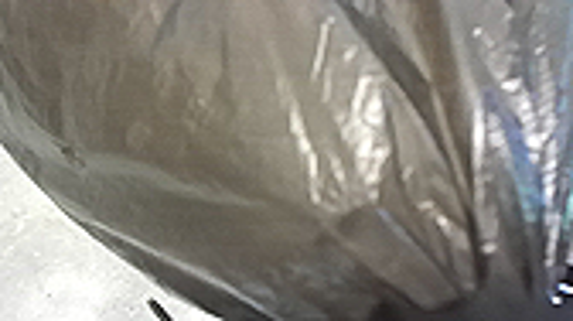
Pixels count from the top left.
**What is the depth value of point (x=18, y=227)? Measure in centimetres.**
about 66 cm

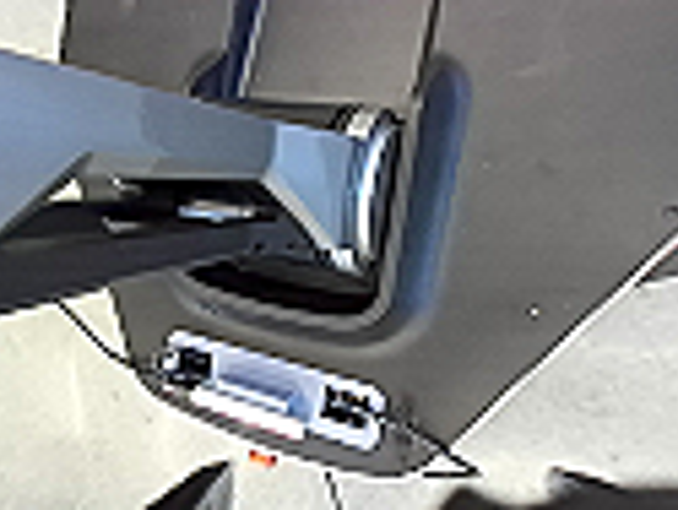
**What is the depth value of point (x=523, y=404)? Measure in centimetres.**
about 66 cm

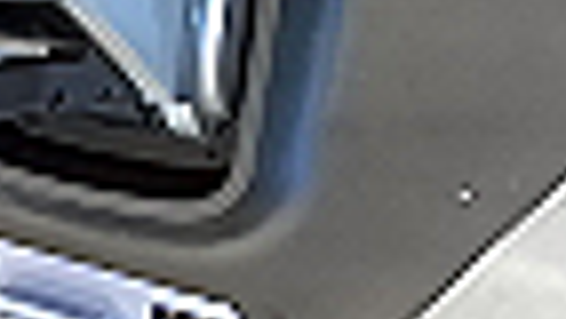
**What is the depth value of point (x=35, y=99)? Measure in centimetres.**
about 25 cm

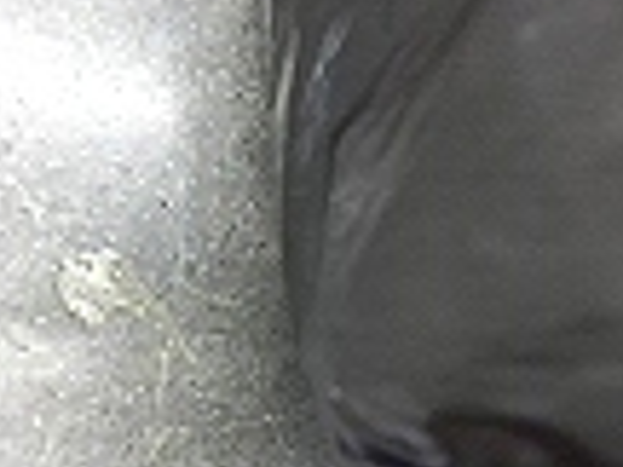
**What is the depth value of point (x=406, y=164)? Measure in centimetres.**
about 11 cm

